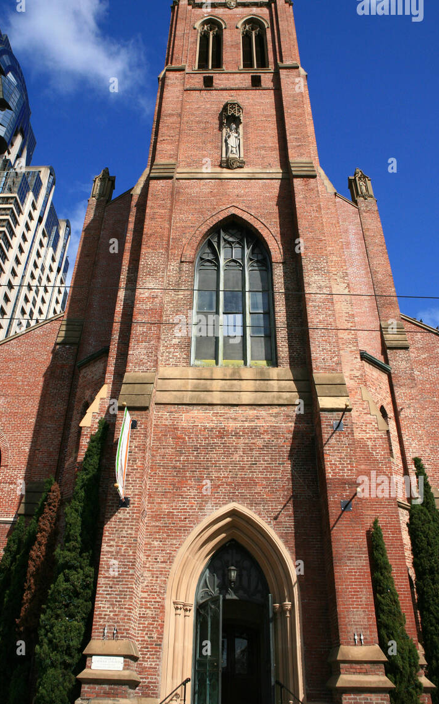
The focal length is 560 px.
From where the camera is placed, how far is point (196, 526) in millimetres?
11041

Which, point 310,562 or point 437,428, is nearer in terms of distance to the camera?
point 310,562

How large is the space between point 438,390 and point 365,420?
4.31m

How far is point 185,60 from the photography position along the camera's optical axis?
2022 cm

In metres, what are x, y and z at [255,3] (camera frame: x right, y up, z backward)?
(1.42, 13.88, -22.60)

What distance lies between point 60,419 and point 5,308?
6021 cm

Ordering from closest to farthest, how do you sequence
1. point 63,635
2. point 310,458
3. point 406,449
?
point 63,635 → point 310,458 → point 406,449

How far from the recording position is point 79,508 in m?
10.9

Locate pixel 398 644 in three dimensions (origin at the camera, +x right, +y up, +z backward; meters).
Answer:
(3.07, -5.04, -9.74)

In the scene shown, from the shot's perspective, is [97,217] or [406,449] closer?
[406,449]

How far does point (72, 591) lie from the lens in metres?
10.2

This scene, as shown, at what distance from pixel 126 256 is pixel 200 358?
3.61 m

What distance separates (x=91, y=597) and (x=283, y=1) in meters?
22.2

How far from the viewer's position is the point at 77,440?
13.4 metres

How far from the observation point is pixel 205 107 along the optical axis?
60.6ft

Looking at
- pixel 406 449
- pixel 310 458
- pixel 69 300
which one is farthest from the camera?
pixel 69 300

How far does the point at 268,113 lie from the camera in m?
18.1

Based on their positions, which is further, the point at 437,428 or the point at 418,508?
the point at 437,428

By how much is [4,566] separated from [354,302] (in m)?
11.0

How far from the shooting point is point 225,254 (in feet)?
49.9

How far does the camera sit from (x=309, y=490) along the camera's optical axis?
447 inches

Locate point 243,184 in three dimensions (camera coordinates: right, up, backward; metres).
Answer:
(0.68, 4.77, -16.10)

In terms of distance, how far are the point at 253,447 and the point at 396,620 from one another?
4.07 metres
